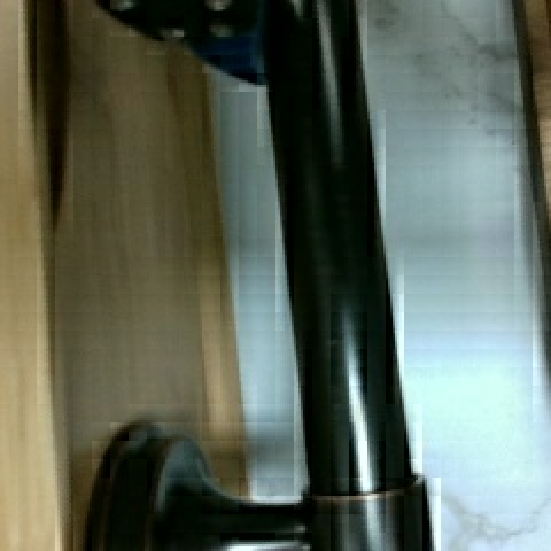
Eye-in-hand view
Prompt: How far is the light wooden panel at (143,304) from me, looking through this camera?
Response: Approx. 0.164 metres.

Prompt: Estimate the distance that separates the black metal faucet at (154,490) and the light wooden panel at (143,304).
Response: Approx. 0.047 metres.

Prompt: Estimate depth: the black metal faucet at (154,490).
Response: Approx. 0.132 metres.

